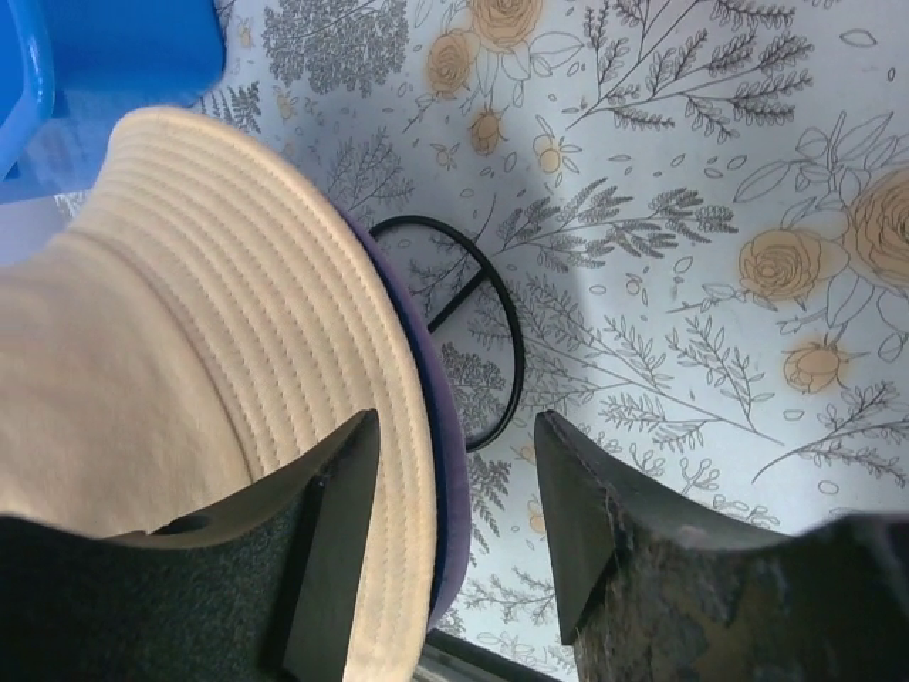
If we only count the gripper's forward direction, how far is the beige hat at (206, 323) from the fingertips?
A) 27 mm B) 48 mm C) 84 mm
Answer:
B
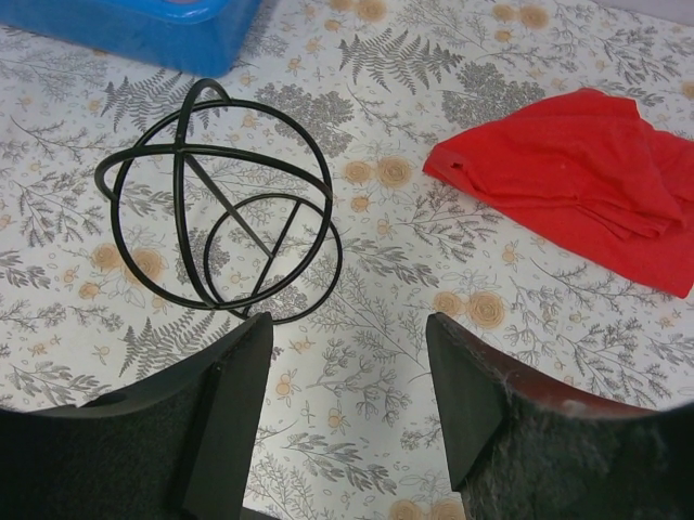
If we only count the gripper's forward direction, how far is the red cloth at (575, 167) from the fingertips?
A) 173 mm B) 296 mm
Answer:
B
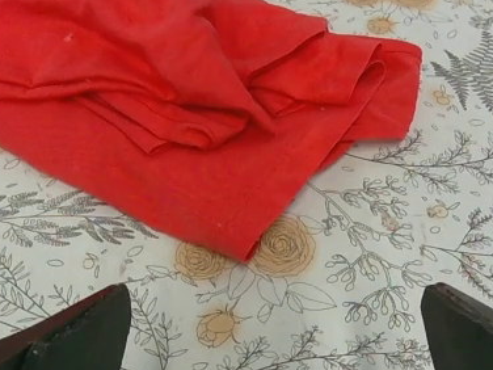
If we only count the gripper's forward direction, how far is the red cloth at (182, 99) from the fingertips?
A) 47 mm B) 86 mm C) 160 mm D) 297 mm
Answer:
C
